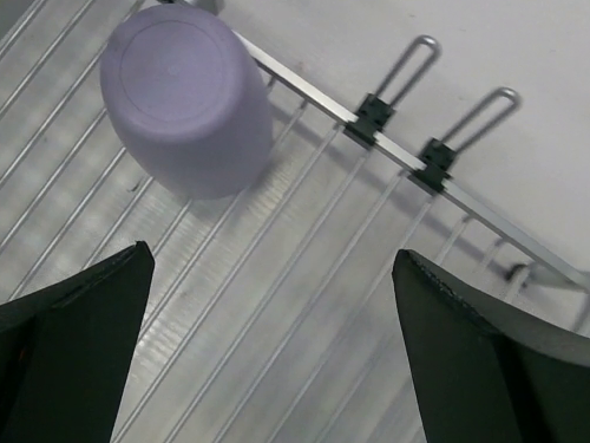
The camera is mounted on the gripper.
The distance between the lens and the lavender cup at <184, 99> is 16.3 cm.
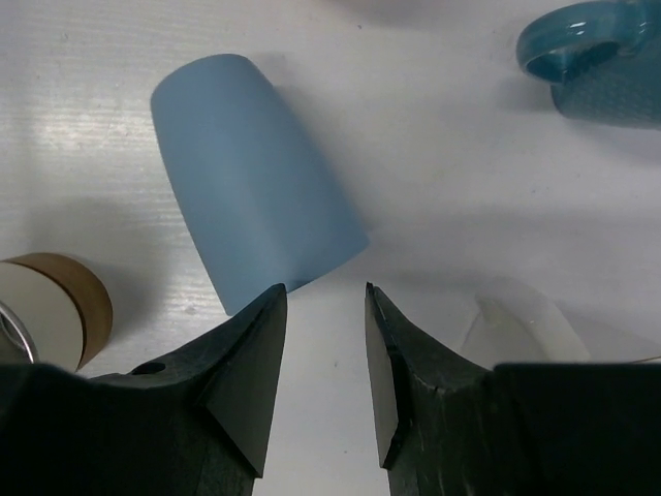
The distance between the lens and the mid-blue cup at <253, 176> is 16.3 cm.
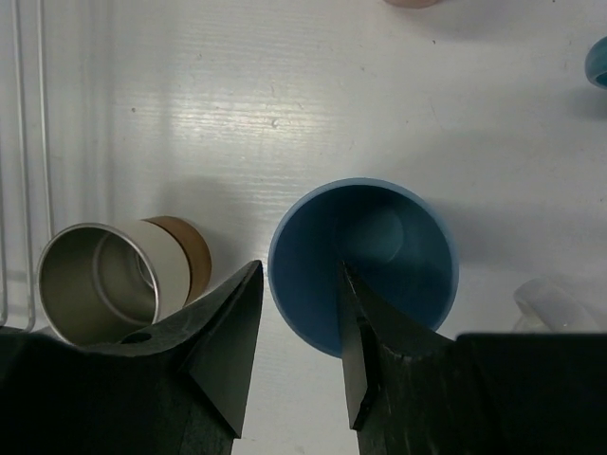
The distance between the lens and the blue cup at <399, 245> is 22.9 cm.
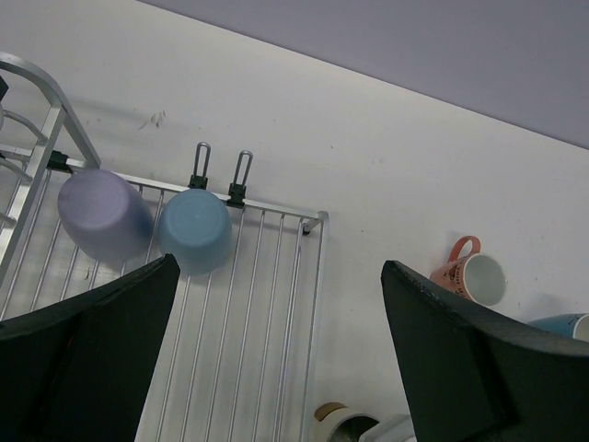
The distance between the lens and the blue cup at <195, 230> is 30.3 cm.
